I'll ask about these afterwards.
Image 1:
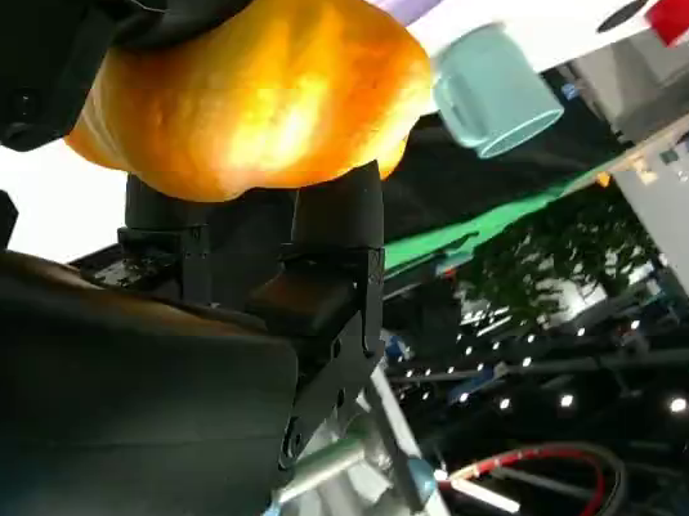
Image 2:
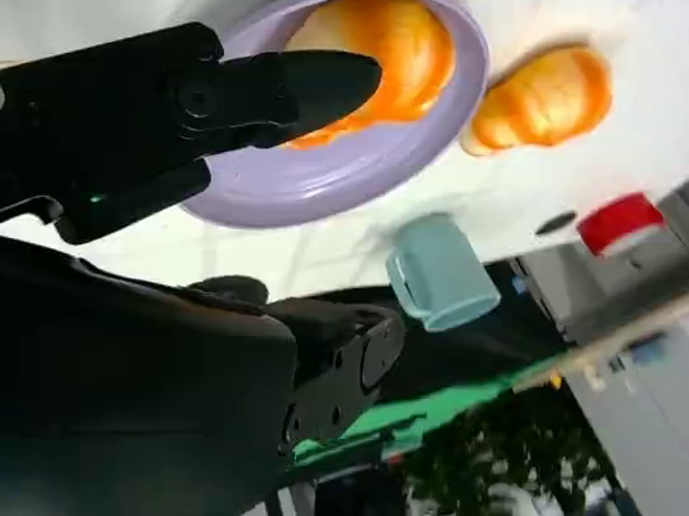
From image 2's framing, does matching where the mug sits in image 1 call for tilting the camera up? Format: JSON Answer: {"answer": "no"}
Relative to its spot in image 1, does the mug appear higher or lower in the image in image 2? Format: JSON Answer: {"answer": "lower"}
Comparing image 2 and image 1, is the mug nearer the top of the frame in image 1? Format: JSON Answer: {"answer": "yes"}
